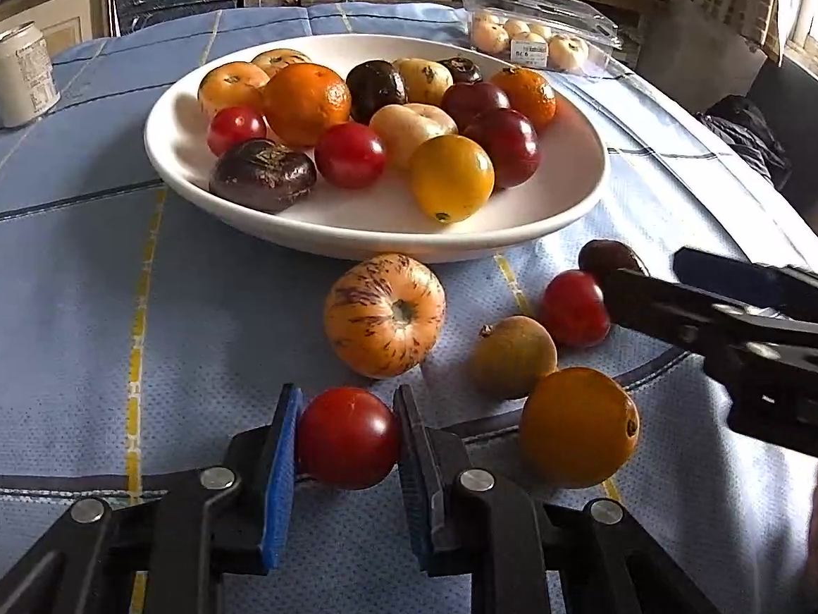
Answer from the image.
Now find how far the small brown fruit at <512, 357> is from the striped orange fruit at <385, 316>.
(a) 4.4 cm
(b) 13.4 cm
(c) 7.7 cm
(a)
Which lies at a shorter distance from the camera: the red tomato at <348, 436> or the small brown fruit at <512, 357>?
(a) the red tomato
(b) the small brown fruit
(a)
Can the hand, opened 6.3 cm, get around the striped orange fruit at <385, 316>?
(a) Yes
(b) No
(a)
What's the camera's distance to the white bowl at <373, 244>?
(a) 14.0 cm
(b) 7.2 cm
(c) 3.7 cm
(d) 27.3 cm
(a)
